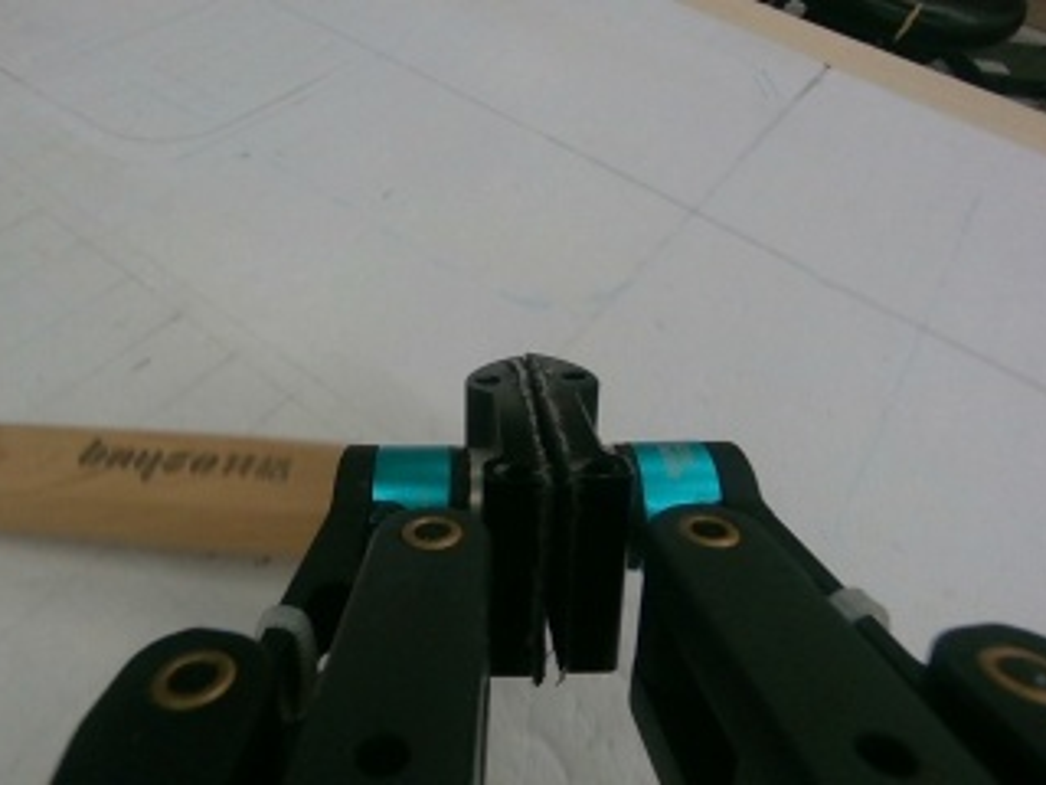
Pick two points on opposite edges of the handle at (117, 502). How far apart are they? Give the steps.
Real span ≈ 2.1 cm
Edge pixels: (114, 544), (123, 430)
Span in pixels = √((123 - 114)² + (544 - 430)²) = 114 px
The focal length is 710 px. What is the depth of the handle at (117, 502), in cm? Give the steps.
Depth = focal length · real span / span in pixels = 710 · 2.1 / 114 = 13.1 cm
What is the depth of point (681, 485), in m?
0.08
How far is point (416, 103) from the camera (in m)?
0.24
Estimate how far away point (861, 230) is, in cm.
22.4
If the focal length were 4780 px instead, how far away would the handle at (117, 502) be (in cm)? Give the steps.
Depth = focal length · real span / span in pixels = 4780 · 2.1 / 114 = 88.1 cm
